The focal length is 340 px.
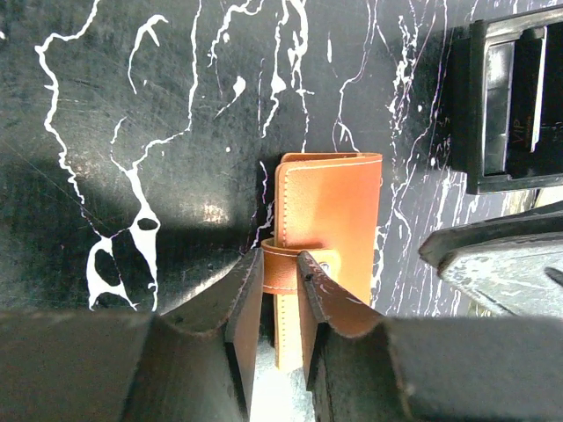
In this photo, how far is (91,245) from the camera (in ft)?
0.367

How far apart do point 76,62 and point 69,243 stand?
0.179ft

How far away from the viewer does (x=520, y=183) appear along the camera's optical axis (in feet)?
0.833

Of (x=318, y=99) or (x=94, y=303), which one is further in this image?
(x=318, y=99)

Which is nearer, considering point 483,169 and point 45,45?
point 45,45

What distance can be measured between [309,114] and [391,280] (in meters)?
0.149

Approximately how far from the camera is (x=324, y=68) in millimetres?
170

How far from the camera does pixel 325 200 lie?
164 millimetres

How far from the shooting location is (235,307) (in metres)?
0.083

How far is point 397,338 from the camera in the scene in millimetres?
35

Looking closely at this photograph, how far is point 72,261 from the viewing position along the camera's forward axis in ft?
0.356

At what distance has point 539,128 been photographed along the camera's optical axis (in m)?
0.277

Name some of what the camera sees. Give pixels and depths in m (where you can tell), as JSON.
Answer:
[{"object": "black box", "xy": [510, 97]}, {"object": "black marbled table", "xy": [132, 105], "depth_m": 0.113}]

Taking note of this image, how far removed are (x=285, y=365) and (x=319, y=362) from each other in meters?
0.110

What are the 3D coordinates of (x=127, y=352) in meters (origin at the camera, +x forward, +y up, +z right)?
(0.032, -0.013, -0.014)

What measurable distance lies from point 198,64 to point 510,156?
273 millimetres

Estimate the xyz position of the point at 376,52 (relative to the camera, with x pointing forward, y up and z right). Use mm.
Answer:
(197, 94, 54)

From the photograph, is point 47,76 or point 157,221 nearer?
point 47,76
